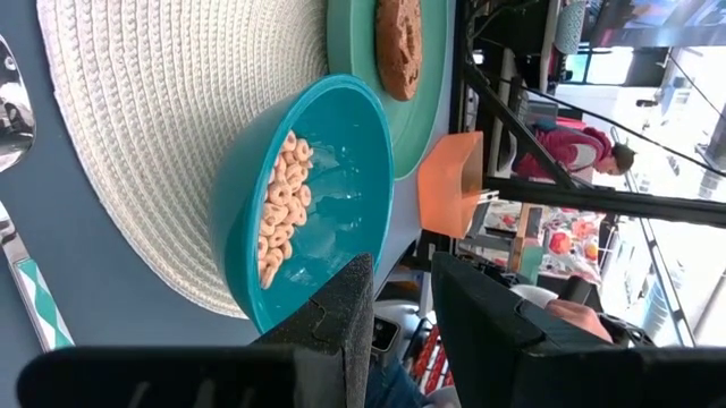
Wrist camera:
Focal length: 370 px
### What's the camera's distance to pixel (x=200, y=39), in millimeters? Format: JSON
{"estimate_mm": 180}

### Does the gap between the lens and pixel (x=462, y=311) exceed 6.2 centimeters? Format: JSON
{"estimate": true}

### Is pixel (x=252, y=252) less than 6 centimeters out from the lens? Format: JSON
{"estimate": false}

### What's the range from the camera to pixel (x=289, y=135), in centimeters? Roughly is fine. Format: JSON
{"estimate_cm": 23}

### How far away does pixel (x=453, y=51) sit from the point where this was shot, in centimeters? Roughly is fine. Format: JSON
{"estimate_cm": 65}

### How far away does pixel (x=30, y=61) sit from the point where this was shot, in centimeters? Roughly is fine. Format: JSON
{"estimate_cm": 12}

